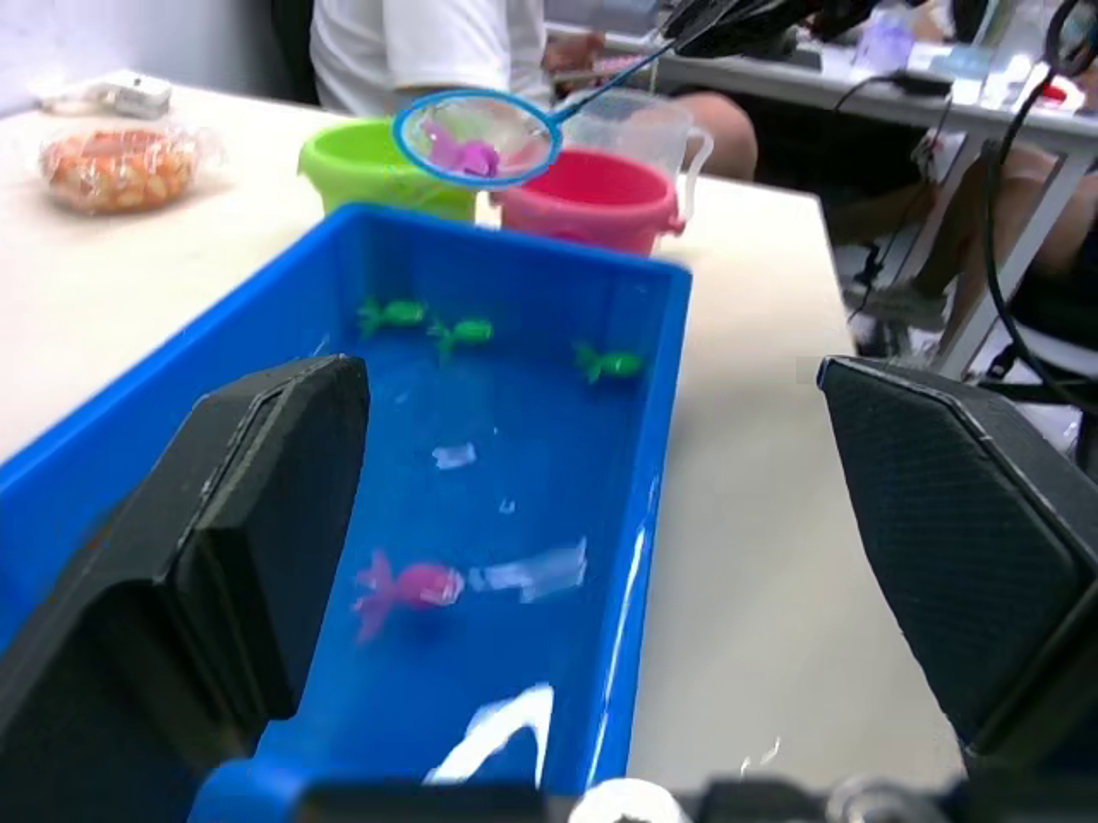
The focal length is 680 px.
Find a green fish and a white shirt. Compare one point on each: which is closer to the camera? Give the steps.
Green fish: at (402, 312), depth ≈ 38.8 cm
White shirt: at (374, 47), depth ≈ 90.3 cm
Comparison: 38.8 < 90.3
Closer to the camera: green fish
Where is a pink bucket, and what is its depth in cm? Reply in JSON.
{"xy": [639, 213], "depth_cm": 38.5}
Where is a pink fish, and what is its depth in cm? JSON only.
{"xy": [424, 583], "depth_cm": 25.2}
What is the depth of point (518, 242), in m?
0.352
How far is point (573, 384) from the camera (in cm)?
37.0
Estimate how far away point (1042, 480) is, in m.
0.062
